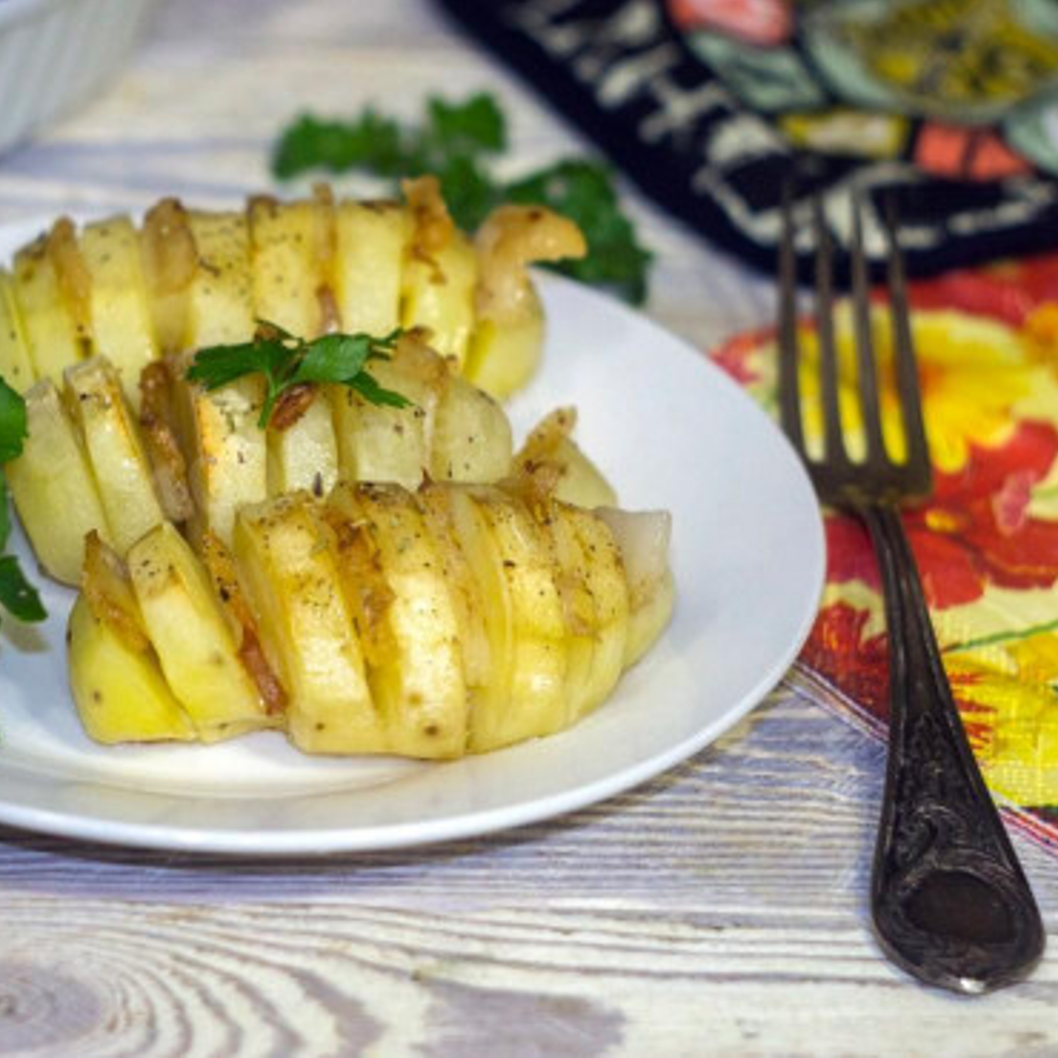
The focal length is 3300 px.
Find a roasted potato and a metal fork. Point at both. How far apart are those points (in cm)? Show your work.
Roasted potato: at (233, 438), depth ≈ 54.3 cm
Metal fork: at (927, 753), depth ≈ 53.5 cm
Gap across the image ≈ 12.4 cm
Depth gap = 54.3 - 53.5 = 0.8 cm
Straight-line distance = √(gap across the image² + depth gap²) = √(12.4² + 0.8²) = 12.4 cm
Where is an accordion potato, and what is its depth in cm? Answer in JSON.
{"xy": [273, 287], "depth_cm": 59.5}
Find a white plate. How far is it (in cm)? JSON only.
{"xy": [356, 796], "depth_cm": 50.8}
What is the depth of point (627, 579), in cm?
53.6
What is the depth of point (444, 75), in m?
0.80
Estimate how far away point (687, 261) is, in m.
0.72
